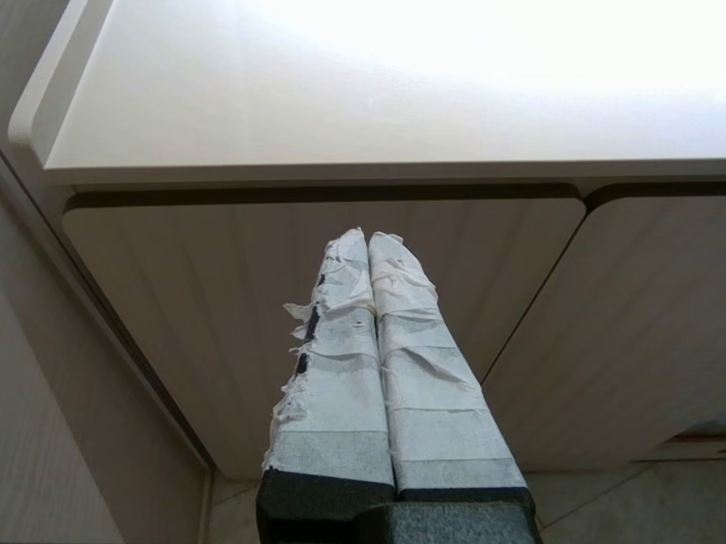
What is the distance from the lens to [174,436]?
2.742ft

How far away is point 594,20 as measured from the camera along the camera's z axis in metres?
0.474

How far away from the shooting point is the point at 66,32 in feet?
1.232

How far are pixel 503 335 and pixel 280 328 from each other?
0.244 meters

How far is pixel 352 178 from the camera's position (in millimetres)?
365

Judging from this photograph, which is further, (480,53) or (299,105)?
(480,53)

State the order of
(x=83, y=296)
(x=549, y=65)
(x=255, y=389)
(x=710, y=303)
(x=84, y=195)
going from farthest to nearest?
(x=255, y=389), (x=710, y=303), (x=83, y=296), (x=549, y=65), (x=84, y=195)

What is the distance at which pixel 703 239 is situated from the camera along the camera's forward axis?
1.481ft

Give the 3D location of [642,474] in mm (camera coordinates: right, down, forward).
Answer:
(607, 442, 1154)

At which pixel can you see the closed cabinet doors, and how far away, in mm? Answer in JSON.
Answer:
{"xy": [196, 291], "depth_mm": 465}

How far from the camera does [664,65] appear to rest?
44.1 cm

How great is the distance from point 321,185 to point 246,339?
0.774ft

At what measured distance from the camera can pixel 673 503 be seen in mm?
1124

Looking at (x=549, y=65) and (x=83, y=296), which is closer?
(x=549, y=65)

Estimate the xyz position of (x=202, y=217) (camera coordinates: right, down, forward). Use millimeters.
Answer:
(-122, -41, 383)

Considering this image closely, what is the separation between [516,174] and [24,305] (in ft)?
1.331

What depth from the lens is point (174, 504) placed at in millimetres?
831

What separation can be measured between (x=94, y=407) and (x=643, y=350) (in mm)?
632
